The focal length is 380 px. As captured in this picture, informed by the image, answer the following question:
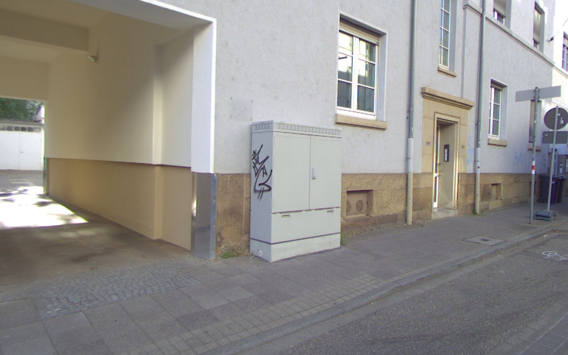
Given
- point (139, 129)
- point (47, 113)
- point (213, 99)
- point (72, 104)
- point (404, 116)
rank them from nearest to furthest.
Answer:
point (213, 99), point (139, 129), point (404, 116), point (72, 104), point (47, 113)

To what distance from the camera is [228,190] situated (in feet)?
17.4

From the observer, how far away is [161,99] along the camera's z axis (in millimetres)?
6350

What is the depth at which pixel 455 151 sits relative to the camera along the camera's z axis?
385 inches

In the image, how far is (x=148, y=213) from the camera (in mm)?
6688

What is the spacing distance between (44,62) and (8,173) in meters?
10.9

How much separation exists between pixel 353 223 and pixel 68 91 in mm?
8526

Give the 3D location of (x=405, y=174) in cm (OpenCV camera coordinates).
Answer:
(264, -6, 814)

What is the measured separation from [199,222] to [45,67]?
10705 mm

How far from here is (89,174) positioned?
9440mm

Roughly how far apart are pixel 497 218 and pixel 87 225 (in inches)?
361

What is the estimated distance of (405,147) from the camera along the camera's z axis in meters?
8.14

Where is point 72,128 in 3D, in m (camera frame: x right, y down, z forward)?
(-5.55, -1.26, 10.38)

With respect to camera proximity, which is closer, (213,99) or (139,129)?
(213,99)

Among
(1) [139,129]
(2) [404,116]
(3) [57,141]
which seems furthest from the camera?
(3) [57,141]

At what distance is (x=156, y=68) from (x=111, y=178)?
2970 millimetres

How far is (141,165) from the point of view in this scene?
690 centimetres

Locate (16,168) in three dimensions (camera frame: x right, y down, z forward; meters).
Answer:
(-16.80, -0.54, 25.08)

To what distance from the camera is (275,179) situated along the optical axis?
16.9 ft

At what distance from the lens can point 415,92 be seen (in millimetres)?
8161

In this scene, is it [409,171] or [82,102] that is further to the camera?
[82,102]

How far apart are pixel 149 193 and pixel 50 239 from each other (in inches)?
62.0

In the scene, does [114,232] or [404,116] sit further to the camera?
[404,116]
